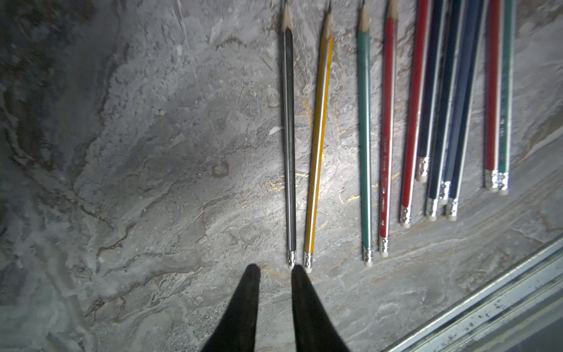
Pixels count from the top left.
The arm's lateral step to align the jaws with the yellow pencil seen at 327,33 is 1.2 in to the right.
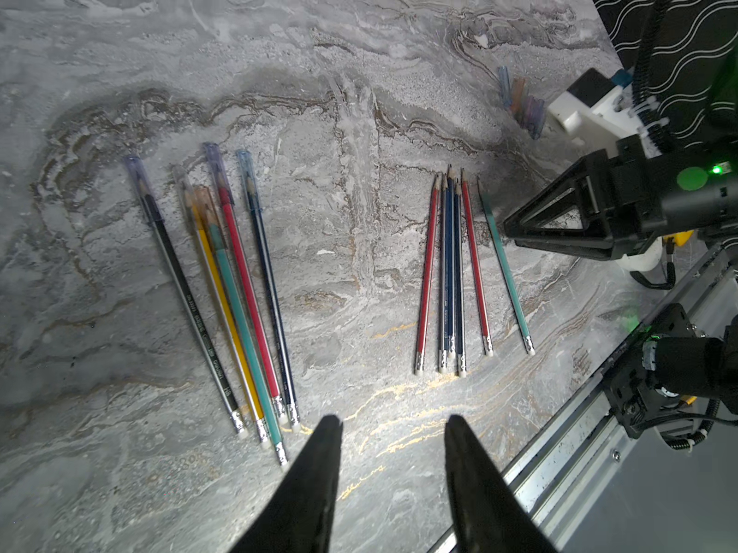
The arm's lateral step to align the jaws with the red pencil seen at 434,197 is 1.6 in to the right.
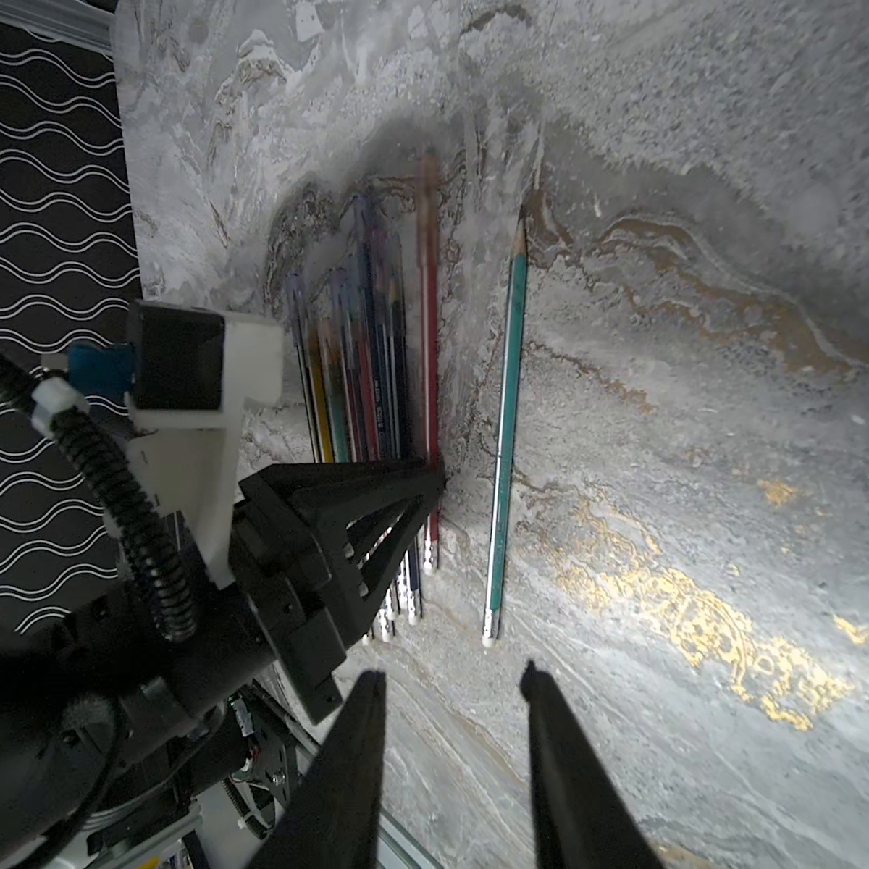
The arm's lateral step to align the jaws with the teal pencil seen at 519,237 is 0.9 in to the right.
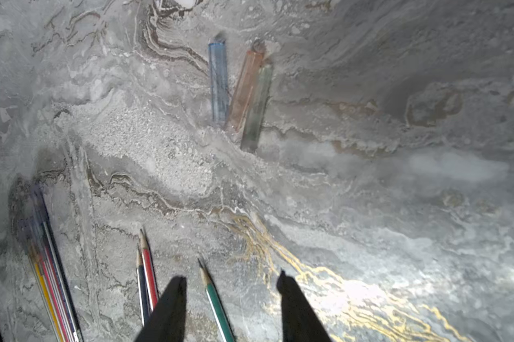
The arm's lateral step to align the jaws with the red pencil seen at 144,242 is 3.2 in to the left.
